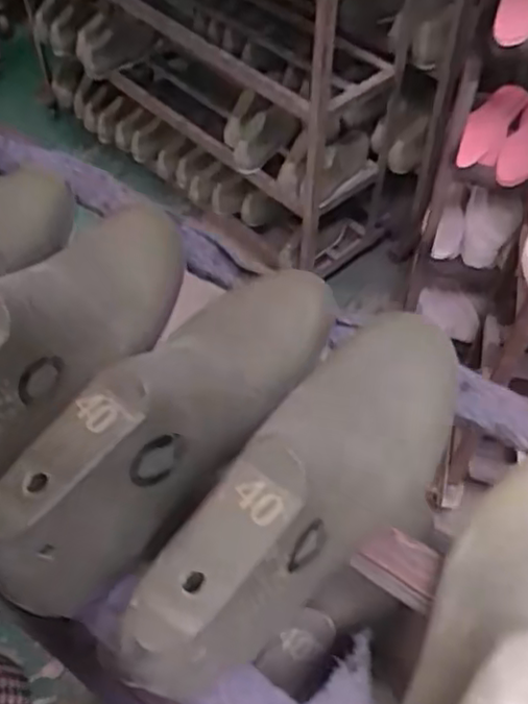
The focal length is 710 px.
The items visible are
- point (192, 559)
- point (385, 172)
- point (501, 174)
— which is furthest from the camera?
point (385, 172)

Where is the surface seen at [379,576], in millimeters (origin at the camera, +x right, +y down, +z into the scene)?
(64, 125, 386)

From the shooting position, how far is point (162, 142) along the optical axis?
6.618 feet

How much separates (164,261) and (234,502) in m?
0.230

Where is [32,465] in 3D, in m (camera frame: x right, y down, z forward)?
(-0.108, 0.053, 0.324)

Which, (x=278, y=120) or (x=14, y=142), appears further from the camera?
(x=278, y=120)

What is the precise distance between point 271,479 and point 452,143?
120.6 centimetres

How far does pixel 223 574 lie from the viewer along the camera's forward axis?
0.295 meters

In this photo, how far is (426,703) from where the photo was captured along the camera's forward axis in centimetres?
29.1

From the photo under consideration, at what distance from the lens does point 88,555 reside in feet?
1.084

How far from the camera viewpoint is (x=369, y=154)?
1755mm

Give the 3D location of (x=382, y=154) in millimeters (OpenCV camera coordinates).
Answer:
(280, -464, 1742)

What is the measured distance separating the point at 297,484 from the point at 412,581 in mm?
112

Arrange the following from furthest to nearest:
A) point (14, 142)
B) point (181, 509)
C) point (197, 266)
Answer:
1. point (14, 142)
2. point (197, 266)
3. point (181, 509)

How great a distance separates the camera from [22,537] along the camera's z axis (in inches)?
12.13

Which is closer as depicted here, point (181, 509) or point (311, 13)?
point (181, 509)

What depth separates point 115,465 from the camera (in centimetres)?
32.6

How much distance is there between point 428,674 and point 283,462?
4.42 inches

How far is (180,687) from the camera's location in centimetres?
29.9

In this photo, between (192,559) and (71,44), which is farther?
(71,44)

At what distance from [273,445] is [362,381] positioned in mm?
88

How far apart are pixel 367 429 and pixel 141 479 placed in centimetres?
11.9

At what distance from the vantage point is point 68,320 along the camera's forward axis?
0.409m
